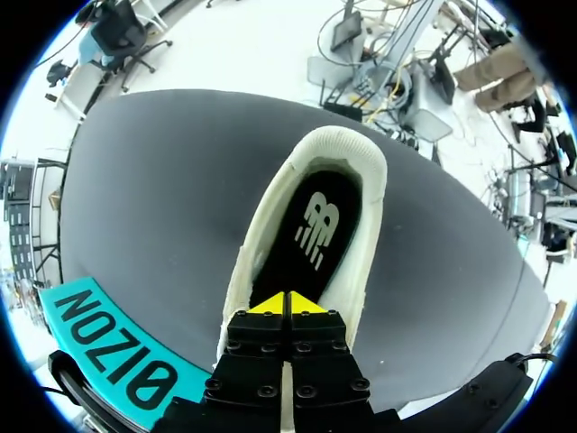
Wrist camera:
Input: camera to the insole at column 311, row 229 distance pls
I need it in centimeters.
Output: Roughly 14.9 centimeters.
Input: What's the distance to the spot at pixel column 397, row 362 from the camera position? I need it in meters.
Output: The spot at pixel column 397, row 362 sits about 0.189 meters away.
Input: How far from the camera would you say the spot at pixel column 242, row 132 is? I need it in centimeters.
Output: That's 19.4 centimeters.
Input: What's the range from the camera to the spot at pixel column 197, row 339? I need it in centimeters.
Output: Estimated at 20.5 centimeters.
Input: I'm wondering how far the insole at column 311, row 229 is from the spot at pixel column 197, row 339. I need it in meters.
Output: It comes to 0.221 meters.
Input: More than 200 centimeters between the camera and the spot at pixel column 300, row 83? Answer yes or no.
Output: no
